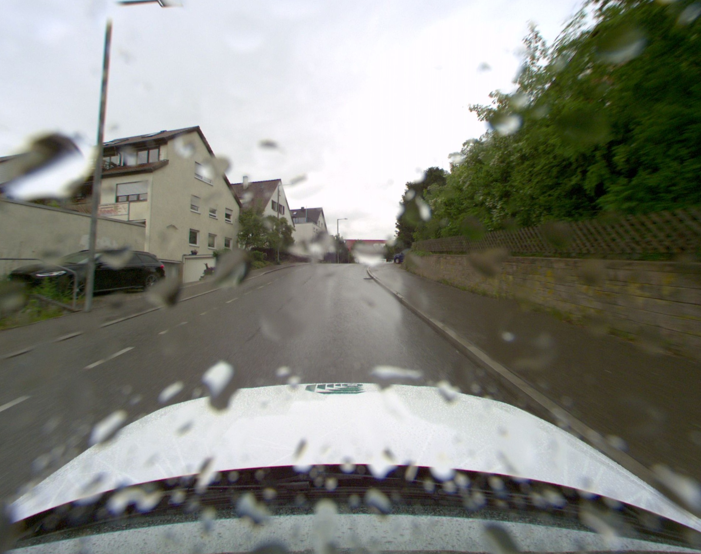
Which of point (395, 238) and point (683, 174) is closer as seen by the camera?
point (683, 174)

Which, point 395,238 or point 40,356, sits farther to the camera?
point 395,238

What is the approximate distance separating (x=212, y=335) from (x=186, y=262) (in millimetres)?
21227

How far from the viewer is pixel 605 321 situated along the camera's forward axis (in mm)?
6068

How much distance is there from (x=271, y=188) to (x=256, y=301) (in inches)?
1491

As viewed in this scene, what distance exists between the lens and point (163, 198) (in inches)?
915

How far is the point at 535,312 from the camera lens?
25.8 ft

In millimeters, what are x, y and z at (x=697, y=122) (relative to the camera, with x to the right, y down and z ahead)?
(4932, -2190, 5206)

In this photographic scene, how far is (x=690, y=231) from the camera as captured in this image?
4775 millimetres

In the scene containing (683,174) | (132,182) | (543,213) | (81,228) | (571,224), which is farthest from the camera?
(132,182)

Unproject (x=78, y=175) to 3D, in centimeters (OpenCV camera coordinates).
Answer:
(-1954, -717, 2360)

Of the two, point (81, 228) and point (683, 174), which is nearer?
point (683, 174)

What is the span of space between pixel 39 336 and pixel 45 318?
7.66 ft

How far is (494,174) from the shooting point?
35.6ft

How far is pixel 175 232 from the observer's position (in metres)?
24.2

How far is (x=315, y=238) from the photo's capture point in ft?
199

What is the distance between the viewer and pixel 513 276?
9148 millimetres

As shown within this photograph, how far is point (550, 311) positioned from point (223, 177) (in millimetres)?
28879

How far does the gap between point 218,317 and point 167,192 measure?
19.3 meters

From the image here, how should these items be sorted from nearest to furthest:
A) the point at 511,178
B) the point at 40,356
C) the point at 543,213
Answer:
the point at 40,356 → the point at 543,213 → the point at 511,178

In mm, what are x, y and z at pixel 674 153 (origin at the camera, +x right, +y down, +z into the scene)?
(4926, -1887, 5586)

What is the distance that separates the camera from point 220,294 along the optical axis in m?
12.3

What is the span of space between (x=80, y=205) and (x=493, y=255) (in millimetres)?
26129
